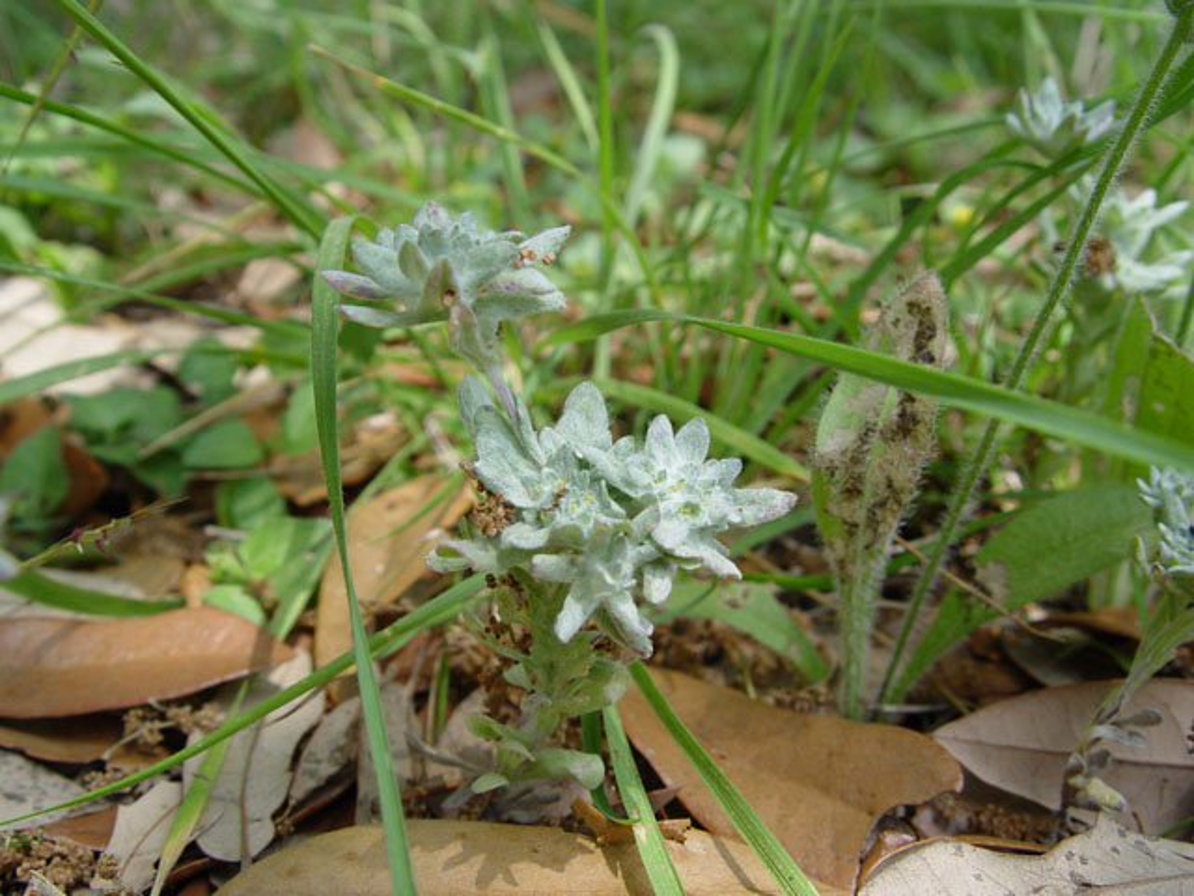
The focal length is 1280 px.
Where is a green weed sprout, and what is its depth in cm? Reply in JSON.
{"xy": [553, 491], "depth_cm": 14.8}
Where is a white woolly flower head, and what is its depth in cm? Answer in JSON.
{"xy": [605, 508], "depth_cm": 14.8}
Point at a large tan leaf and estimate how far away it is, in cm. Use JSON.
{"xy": [790, 770], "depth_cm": 17.6}
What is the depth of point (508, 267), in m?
0.15
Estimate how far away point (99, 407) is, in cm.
23.7
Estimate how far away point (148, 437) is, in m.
0.24
